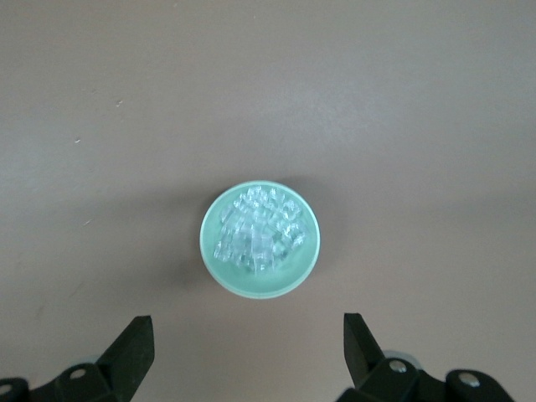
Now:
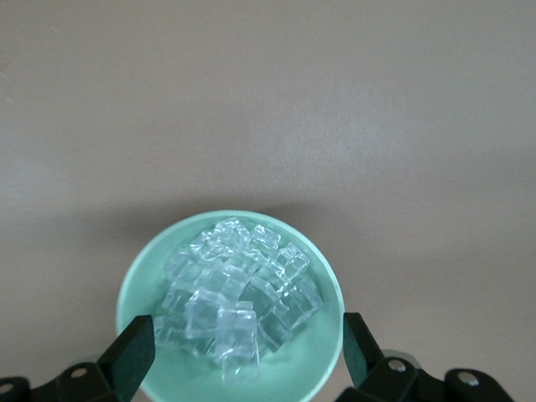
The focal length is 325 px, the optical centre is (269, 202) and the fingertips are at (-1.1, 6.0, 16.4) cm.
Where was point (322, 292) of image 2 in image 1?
[308, 227]
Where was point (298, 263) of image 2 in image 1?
[295, 210]
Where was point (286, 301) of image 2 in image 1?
[288, 232]
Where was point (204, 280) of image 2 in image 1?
[242, 222]
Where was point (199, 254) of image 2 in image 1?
[239, 207]
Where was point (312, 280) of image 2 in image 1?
[303, 220]
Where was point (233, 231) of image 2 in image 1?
[258, 194]
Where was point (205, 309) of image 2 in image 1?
[243, 238]
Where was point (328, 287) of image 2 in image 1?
[311, 223]
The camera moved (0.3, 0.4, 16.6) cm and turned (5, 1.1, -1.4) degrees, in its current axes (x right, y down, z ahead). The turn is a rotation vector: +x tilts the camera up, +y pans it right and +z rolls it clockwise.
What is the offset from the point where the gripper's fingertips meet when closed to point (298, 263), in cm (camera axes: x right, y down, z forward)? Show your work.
Match in image 1: (295, 210)
Lens distortion: small
With the camera's turn undone = (295, 210) rotated by (-5, -1.1, 1.4) degrees = (288, 239)
Shift in y = 239 - 263 = -24 px
Pixels from centre = 239 - 202 = 37 px
Depth = (focal length · move down - pixels from centre · move ahead) / shift = (325 · 0.4 - 37 · 16.6) / (-24) = (130 - 614.2) / (-24) = -484.2 / (-24) = 20.2 cm
Right of the camera = (x - centre x) · depth / focal length = (298 - 269) · 20.2 / 325 = 1.8 cm
Down from the camera = (y - centre y) · depth / focal length = (263 - 202) · 20.2 / 325 = 3.8 cm
Offset = (right, down, depth) - fingertips = (1.8, 3.8, 20.2) - (-1.1, 6.0, 16.4) = (2.9, -2.2, 3.8) cm
Is that point where the fingertips would close? no
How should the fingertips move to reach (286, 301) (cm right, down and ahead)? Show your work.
Match in image 1: (288, 232)
Lens distortion: small
With the camera's turn undone = (288, 232) rotated by (-5, -1.1, 1.4) degrees = (281, 261)
Shift in y = 261 - 301 = -40 px
Pixels from centre = 261 - 202 = 59 px
Depth = (focal length · move down - pixels from centre · move ahead) / shift = (325 · 0.4 - 59 · 16.6) / (-40) = (130 - 979.4) / (-40) = -849.4 / (-40) = 21.2 cm
Right of the camera = (x - centre x) · depth / focal length = (286 - 269) · 21.2 / 325 = 1.1 cm
Down from the camera = (y - centre y) · depth / focal length = (301 - 202) · 21.2 / 325 = 6.5 cm
Offset = (right, down, depth) - fingertips = (1.1, 6.5, 21.2) - (-1.1, 6.0, 16.4) = (2.2, 0.5, 4.8) cm
Is that point where the fingertips would close? no
